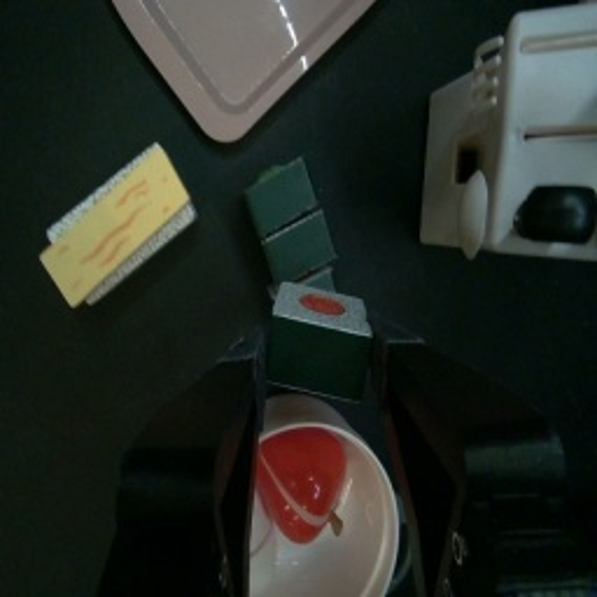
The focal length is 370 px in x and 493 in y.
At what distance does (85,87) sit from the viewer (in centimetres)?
20.8

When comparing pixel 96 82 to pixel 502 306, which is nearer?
pixel 96 82

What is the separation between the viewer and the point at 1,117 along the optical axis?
202 millimetres

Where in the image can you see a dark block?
(318,343)

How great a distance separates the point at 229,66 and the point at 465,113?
139mm

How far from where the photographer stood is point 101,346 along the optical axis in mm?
220

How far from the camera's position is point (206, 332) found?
0.755 feet

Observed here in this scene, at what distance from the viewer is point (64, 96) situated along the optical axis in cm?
20.6

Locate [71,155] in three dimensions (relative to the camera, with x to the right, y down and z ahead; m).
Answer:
(-0.132, -0.061, 0.209)

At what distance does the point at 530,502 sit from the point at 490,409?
1.5 centimetres

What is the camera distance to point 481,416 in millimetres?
78

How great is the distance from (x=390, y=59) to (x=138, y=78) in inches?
6.19

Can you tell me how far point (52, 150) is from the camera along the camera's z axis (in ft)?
0.680

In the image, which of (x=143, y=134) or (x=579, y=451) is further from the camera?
(x=579, y=451)

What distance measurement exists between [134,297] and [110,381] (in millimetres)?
41

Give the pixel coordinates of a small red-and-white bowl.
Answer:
(311, 479)

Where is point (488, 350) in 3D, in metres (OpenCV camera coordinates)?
(0.138, 0.030, 0.267)

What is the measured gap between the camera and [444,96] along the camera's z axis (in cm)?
22.8

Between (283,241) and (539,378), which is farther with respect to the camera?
(539,378)
